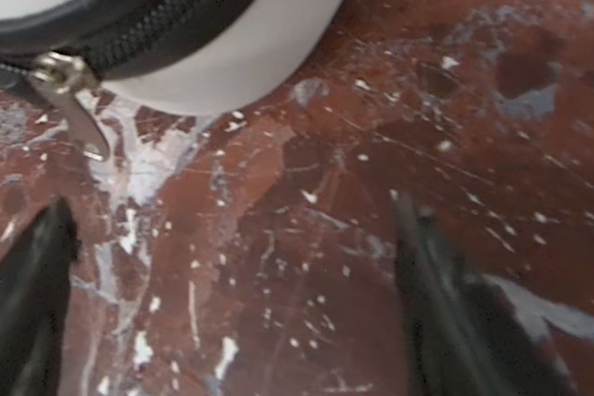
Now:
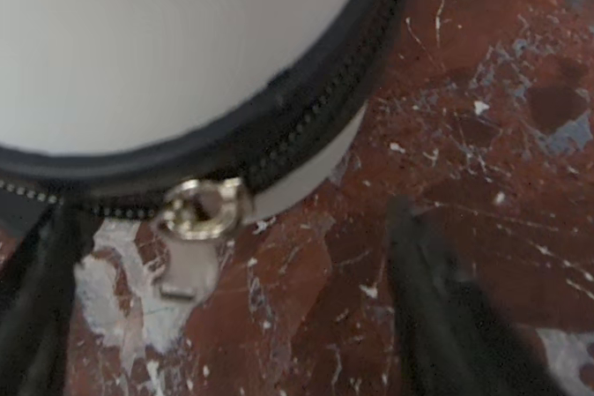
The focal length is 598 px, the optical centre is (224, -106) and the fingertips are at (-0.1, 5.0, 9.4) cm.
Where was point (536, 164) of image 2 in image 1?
[488, 123]
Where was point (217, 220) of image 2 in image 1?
[69, 83]
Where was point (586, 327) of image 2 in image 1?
[494, 271]
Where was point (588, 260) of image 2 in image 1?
[513, 216]
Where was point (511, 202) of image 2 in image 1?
[455, 151]
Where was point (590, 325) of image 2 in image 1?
[499, 270]
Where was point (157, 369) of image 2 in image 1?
[133, 215]
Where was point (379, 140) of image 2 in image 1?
[348, 75]
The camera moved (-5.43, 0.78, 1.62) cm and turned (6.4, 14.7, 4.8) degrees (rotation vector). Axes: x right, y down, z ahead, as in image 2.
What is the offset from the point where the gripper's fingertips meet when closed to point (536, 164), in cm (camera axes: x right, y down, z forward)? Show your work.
In image 1: (488, 123)
Lens distortion: small
Without the rotation = (488, 123) rotated by (-6.4, -14.7, -4.8) degrees = (348, 165)
Parallax in x = 348 - 536 = -188 px
Pixels from centre = 348 - 224 = 124 px
Depth = (focal length · move right - pixels from centre · move ahead) / parallax = (598 · (-5.43) - 124 · 1.62) / (-188) = (-3247.14 - 200.88) / (-188) = -3448.02 / (-188) = 18.3 cm
Right of the camera ≈ 9.5 cm
Down from the camera ≈ 7.8 cm
Offset = (right, down, depth) - fingertips = (9.5, 7.8, 18.3) - (-0.1, 5.0, 9.4) = (9.6, 2.8, 8.9) cm
Is that point where the fingertips would close? no
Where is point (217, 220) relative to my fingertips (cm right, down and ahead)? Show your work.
In image 1: (69, 83)
Lens distortion: small
Without the rotation = (69, 83) rotated by (-6.4, -14.7, -4.8) degrees = (-100, 207)
Parallax in x = -100 - 217 = -317 px
Pixels from centre = -100 - 224 = -324 px
Depth = (focal length · move right - pixels from centre · move ahead) / parallax = (598 · (-5.43) - (-324) · 1.62) / (-317) = (-3247.14 - (-524.88)) / (-317) = -2722.26 / (-317) = 8.6 cm
Right of the camera ≈ -0.1 cm
Down from the camera ≈ 4.4 cm
Offset = (right, down, depth) - fingertips = (-0.1, 4.4, 8.6) - (-0.1, 5.0, 9.4) = (0.0, -0.6, -0.8) cm
Is that point where the fingertips would close? yes
